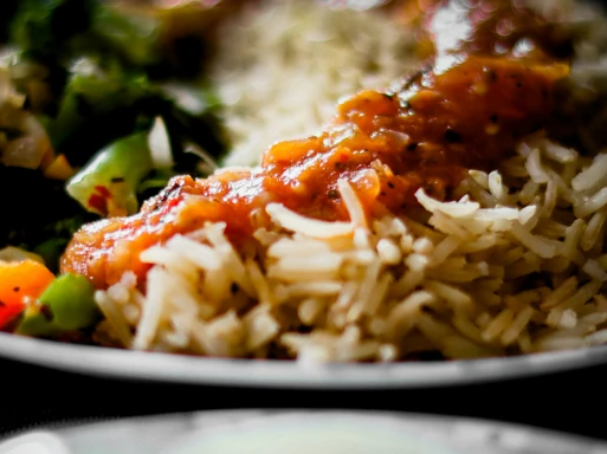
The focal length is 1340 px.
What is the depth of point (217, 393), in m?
0.205
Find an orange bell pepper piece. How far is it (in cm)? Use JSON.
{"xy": [0, 287], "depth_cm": 24.3}
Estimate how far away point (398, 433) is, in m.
0.167
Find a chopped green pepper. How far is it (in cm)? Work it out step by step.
Location: (112, 176)
Opposite edges: (82, 205), (147, 144)
Apparent size = √((147 − 82)² + (205 − 144)²) = 89 px
Actual size ≈ 1.8 cm
Depth = focal length × actual size / apparent size = 1340 × 1.8 / 89 = 27.1 cm
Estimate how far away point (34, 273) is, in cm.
24.7
